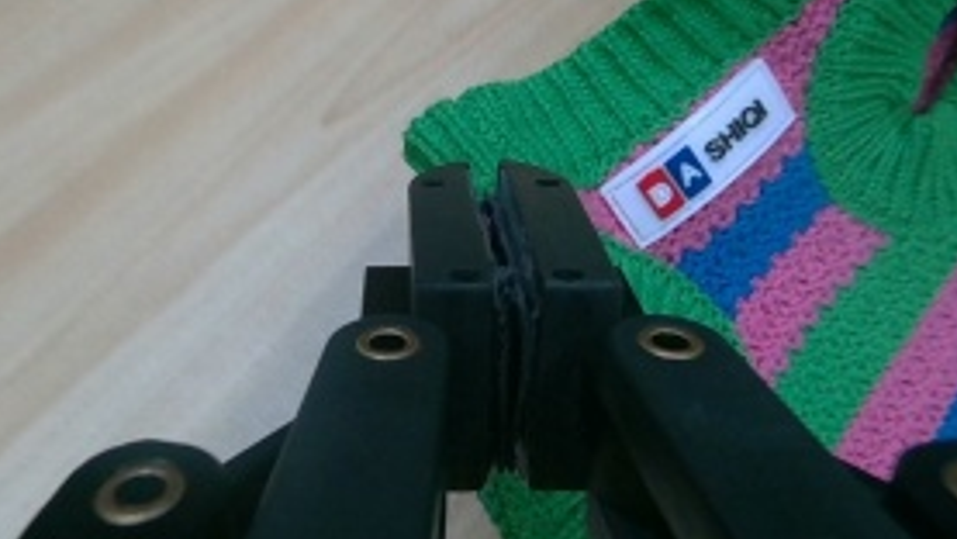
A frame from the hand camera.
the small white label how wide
1.4 centimetres

